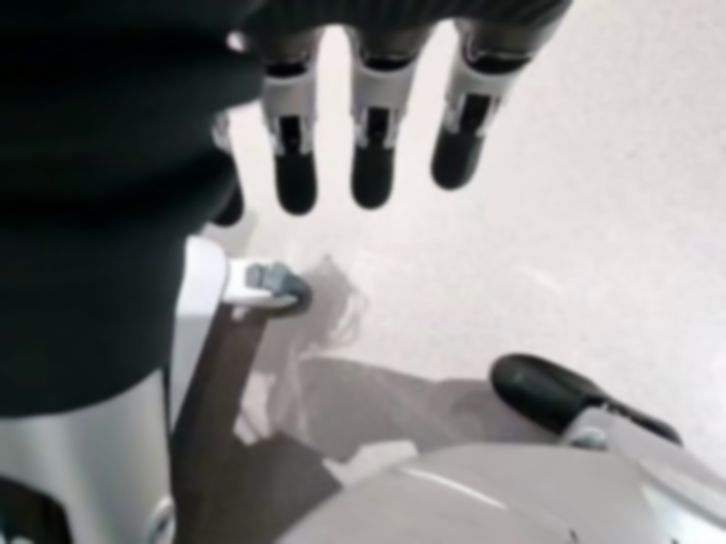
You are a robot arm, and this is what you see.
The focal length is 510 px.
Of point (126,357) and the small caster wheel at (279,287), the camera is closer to point (126,357).
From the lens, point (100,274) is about 53 mm away.
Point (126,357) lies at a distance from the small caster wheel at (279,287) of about 715 mm.
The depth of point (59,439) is 61 mm.
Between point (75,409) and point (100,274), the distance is 20 mm.
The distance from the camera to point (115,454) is 68 mm.
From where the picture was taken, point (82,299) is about 54 mm away.
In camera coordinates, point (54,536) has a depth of 67 mm.
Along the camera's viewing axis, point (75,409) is 61 mm out.
